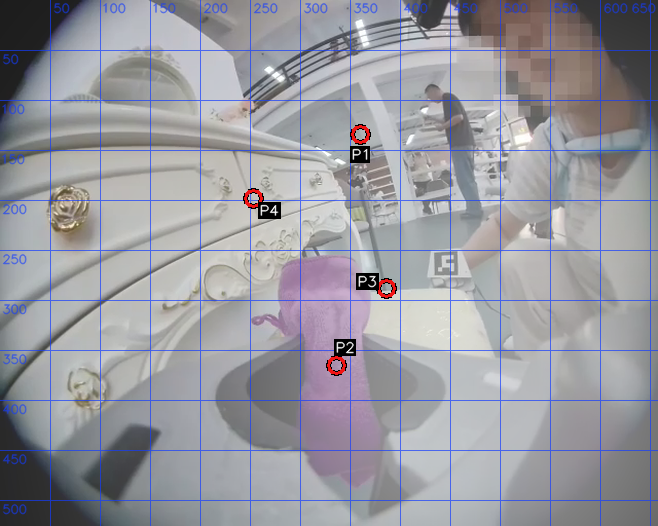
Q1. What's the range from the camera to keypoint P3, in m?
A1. 0.962

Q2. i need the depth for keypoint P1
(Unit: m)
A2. 3.789

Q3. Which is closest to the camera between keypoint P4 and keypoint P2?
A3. keypoint P2

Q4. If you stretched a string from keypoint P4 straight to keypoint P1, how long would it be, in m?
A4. 5.174

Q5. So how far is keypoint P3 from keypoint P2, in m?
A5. 0.957

